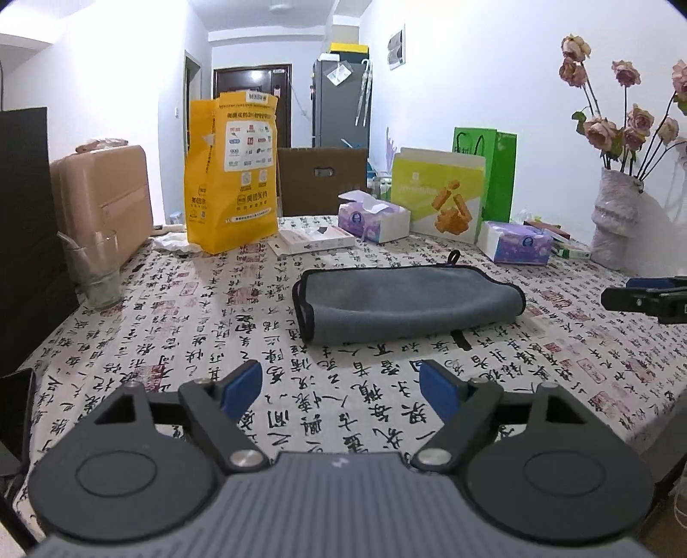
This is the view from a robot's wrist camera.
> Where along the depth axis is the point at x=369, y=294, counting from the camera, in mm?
The depth is 427 mm.
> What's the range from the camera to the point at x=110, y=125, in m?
Roughly 2.023 m.
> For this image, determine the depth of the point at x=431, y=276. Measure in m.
That's 0.484 m.
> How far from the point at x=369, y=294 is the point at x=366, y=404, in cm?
Around 18.2 cm.
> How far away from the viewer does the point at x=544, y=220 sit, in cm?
Its depth is about 95.8 cm.
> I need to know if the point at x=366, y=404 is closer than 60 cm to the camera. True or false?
True.
